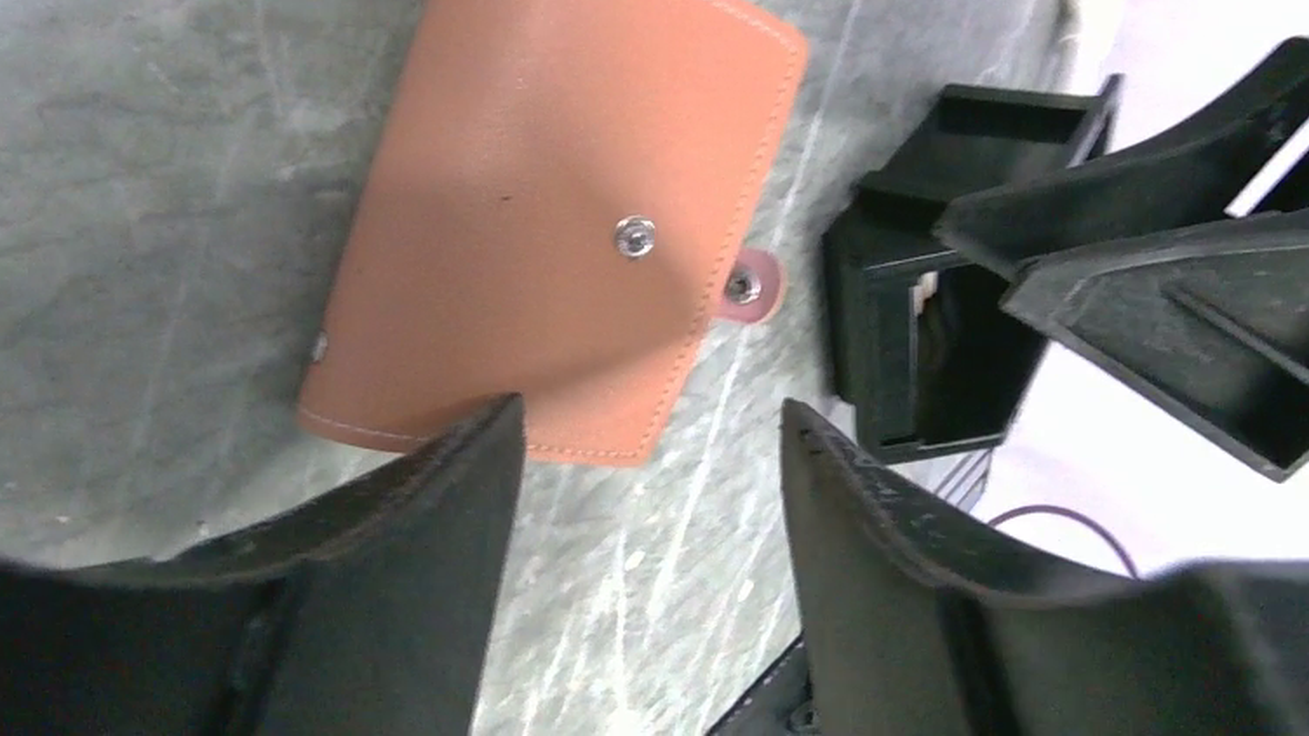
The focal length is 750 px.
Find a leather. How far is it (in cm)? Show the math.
Position in the image: (556, 234)
Edge pixels: (378, 149), (731, 263)
Apparent span = sqrt((731 - 378)^2 + (263 - 149)^2) = 371 px
Real span: about 7.7 cm
Depth = focal length * real span / apparent span = 750 * 7.7 / 371 = 15.6 cm
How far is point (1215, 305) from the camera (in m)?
0.17
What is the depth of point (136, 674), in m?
0.04
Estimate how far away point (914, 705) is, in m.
0.06
